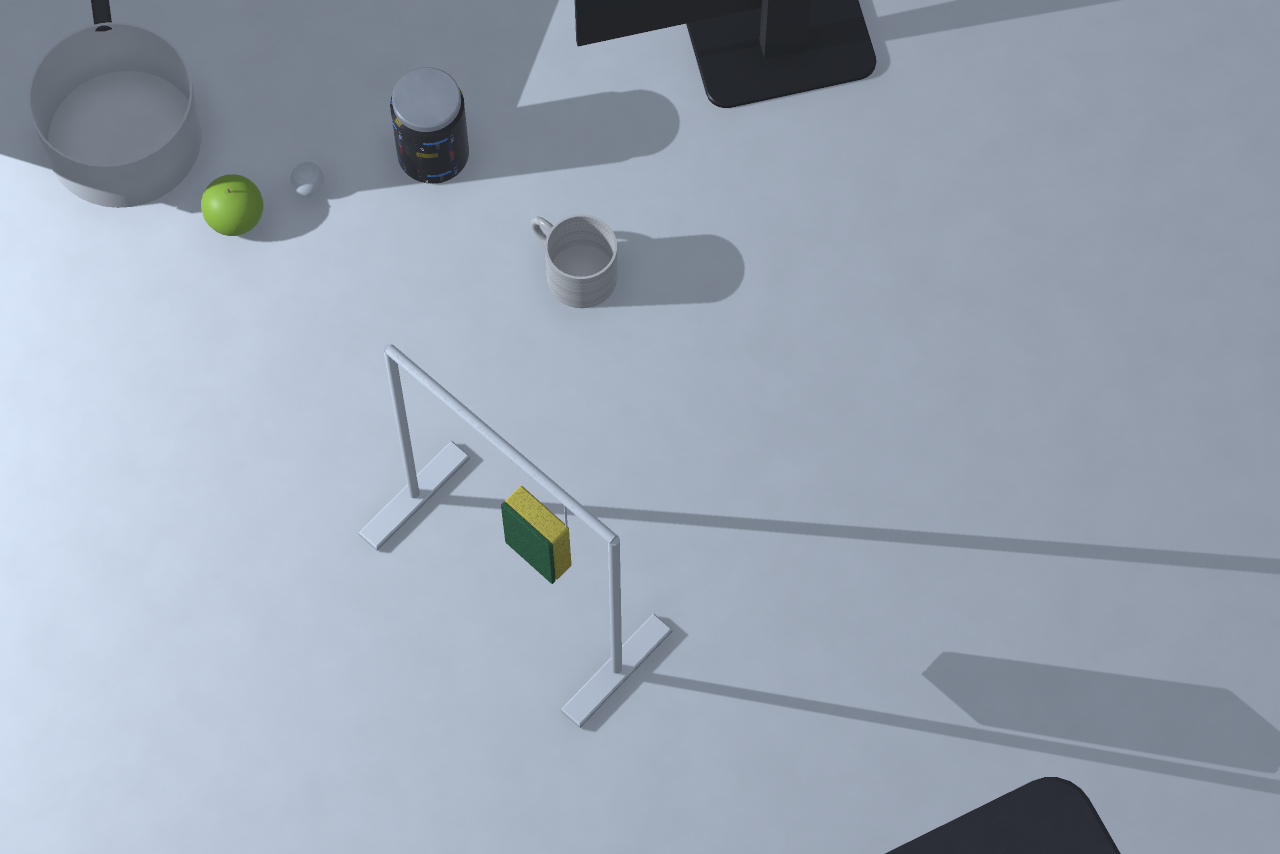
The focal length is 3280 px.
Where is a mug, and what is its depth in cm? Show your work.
Location: (579, 259)
Endpoints: (572, 215), (579, 307)
Size in the image = √((579 - 572)² + (307 - 215)²) = 92 px
Real size ≈ 11.1 cm
Depth = focal length × real size / size in the image = 3280 × 11.1 / 92 = 395.7 cm
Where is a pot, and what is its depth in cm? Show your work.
Location: (115, 112)
Endpoints: (46, 52), (187, 174)
Size in the image = √((187 - 46)² + (174 - 52)²) = 186 px
Real size ≈ 22.6 cm
Depth = focal length × real size / size in the image = 3280 × 22.6 / 186 = 398.5 cm
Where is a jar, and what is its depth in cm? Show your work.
Location: (429, 125)
Endpoints: (393, 130), (465, 120)
Size in the image = √((465 - 393)² + (130 - 120)²) = 73 px
Real size ≈ 8.8 cm
Depth = focal length × real size / size in the image = 3280 × 8.8 / 73 = 395.4 cm
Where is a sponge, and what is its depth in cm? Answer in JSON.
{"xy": [536, 534], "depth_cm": 351.7}
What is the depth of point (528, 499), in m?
3.533
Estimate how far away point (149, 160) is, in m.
3.965
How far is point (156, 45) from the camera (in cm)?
404.7
